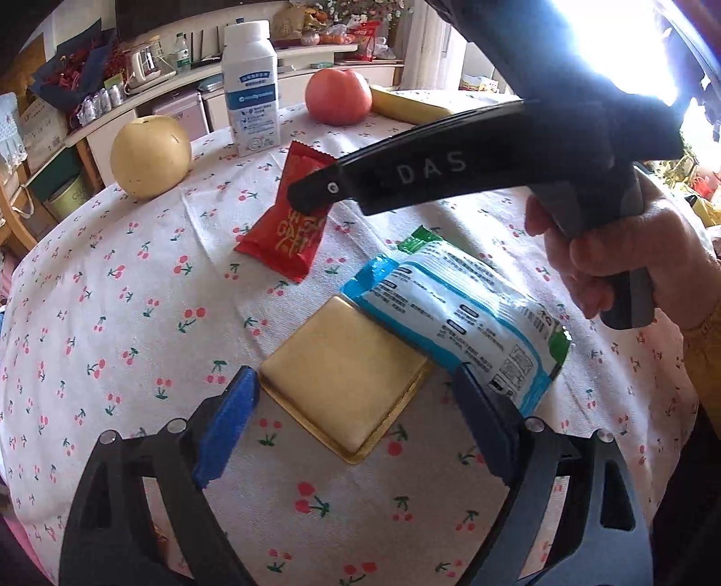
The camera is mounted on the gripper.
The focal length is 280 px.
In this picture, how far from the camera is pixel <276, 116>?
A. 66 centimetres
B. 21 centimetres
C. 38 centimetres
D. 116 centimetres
B
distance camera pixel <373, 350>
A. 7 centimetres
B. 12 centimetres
B
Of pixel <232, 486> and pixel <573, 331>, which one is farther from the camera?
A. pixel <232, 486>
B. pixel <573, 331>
B
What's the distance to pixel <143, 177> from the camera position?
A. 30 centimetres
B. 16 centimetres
B
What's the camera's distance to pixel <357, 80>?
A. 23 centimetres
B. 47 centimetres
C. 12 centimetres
A
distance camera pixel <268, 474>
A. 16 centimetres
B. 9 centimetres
B
